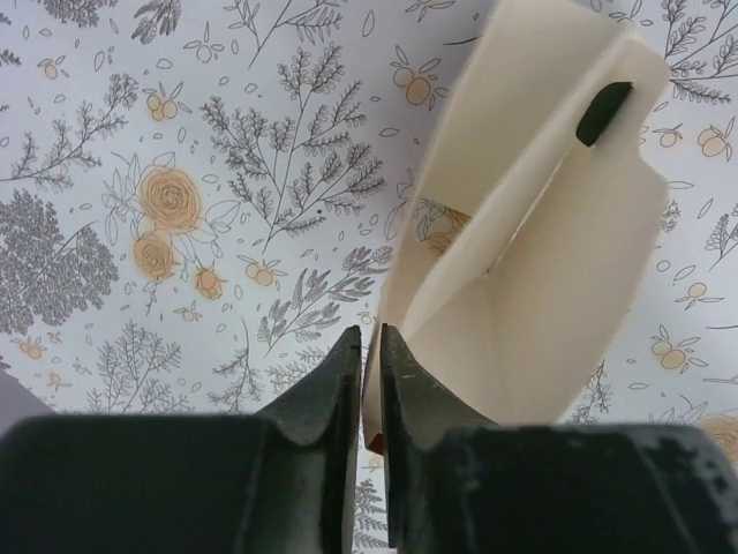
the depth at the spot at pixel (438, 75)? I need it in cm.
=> 21.9 cm.
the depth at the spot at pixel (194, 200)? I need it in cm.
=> 26.5 cm.
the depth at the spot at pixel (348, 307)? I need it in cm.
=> 27.4 cm.
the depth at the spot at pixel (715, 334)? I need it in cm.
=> 24.1 cm.
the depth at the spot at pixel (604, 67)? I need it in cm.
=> 17.8 cm.
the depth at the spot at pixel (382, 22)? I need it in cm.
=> 21.4 cm.
